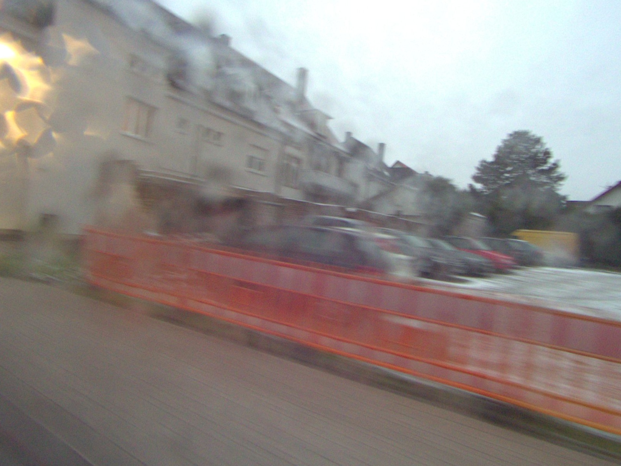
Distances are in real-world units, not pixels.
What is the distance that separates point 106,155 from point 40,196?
2.69 m

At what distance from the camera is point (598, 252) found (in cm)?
2595

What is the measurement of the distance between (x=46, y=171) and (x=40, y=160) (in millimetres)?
375

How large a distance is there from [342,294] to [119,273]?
3.77m

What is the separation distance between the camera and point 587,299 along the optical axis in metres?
11.7

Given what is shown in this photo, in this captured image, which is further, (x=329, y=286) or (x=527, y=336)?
(x=329, y=286)

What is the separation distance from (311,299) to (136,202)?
18.7 ft

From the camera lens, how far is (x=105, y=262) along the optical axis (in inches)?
242

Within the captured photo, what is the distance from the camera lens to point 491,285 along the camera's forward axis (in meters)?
12.8

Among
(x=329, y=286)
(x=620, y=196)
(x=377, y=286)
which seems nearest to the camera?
(x=377, y=286)

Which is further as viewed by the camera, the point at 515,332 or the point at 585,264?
the point at 585,264

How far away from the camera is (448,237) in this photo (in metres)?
23.7

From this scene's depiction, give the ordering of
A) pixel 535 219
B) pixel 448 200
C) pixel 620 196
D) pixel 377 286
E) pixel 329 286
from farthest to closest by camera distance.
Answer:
pixel 620 196 → pixel 535 219 → pixel 448 200 → pixel 329 286 → pixel 377 286

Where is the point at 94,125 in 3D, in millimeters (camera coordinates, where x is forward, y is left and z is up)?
(14052, 7704, 3685)

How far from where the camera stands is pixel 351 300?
4312mm

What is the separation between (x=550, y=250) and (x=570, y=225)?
134 inches

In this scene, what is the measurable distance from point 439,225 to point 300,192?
31.4 ft

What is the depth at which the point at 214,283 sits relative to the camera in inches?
207

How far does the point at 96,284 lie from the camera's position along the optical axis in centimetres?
637

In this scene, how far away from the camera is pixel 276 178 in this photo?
22303 mm

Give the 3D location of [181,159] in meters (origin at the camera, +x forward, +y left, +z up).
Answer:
(17.41, 5.76, 3.16)

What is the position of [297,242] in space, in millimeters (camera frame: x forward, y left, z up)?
(4742, 159, -115)

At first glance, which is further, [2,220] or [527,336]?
[2,220]
